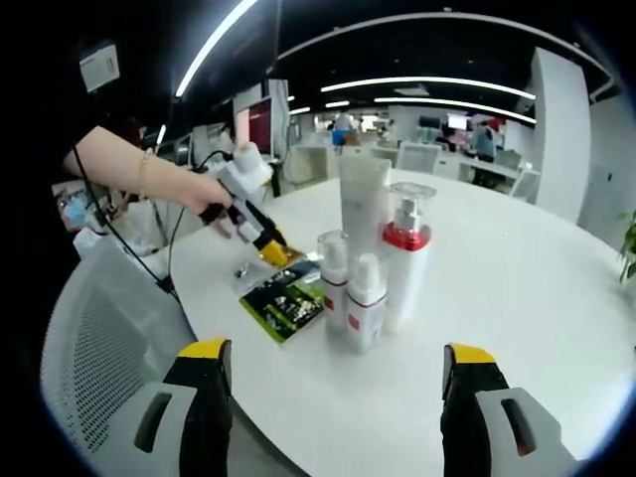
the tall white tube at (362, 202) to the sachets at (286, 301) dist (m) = 0.174
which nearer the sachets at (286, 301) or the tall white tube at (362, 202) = tall white tube
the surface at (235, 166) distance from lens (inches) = 10.8
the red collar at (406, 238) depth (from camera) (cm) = 16.5
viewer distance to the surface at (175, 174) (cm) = 23.4
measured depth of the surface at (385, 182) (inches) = 6.7
